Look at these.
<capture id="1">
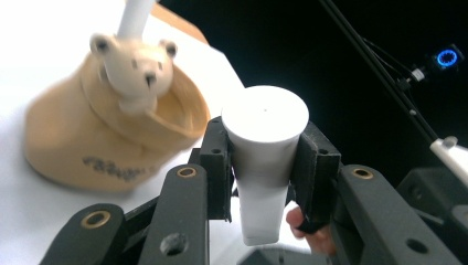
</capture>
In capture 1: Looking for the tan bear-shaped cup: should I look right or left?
left
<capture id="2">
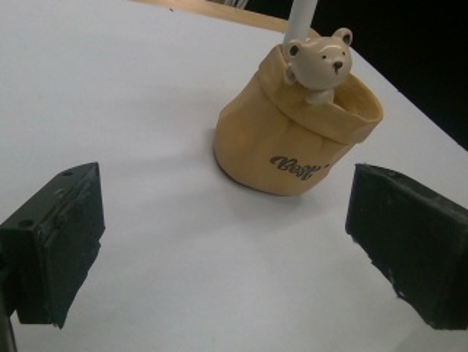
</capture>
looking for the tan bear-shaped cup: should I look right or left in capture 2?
right
